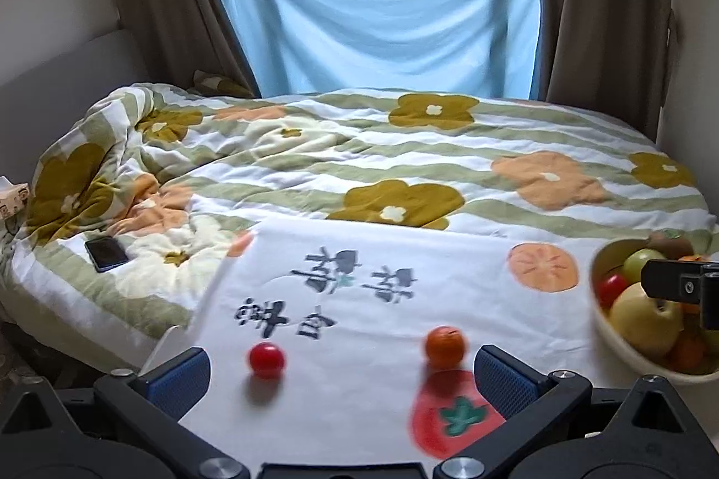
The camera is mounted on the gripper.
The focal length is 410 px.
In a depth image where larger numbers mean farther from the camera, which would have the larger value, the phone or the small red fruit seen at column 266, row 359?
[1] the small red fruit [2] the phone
2
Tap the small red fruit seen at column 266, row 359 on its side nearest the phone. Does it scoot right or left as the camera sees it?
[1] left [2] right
2
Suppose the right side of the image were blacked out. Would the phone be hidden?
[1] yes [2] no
2
